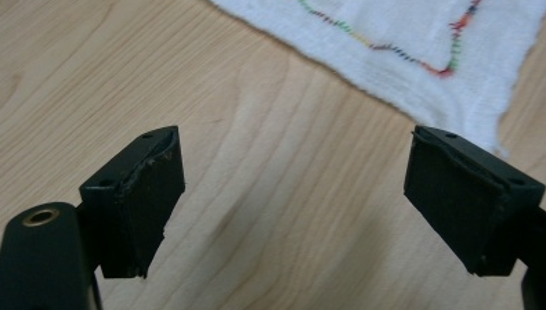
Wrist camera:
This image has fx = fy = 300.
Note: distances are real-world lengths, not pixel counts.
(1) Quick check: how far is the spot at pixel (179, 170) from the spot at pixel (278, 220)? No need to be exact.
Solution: 4 centimetres.
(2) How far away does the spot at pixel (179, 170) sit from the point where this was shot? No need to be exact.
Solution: 10 centimetres.
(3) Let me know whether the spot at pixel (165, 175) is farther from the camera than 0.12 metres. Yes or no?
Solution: No.
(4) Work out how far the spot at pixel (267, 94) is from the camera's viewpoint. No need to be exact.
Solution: 14 centimetres.
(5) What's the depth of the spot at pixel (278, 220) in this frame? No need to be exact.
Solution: 12 centimetres.
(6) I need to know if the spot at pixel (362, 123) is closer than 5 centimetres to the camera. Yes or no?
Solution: No.
